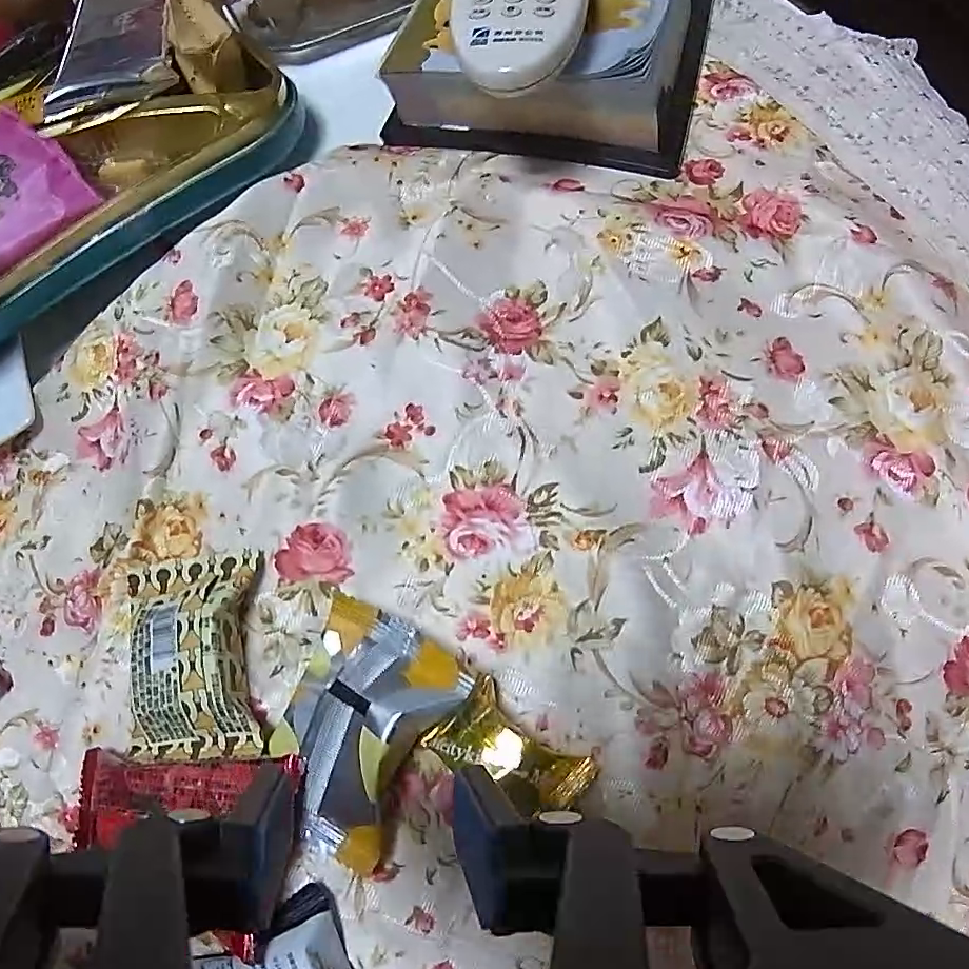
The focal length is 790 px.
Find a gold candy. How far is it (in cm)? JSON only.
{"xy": [474, 735], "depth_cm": 21.6}
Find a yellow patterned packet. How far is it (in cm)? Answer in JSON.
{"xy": [188, 607], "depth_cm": 24.8}
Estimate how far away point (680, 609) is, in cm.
21.7
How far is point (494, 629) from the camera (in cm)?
23.6
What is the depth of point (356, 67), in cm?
31.8
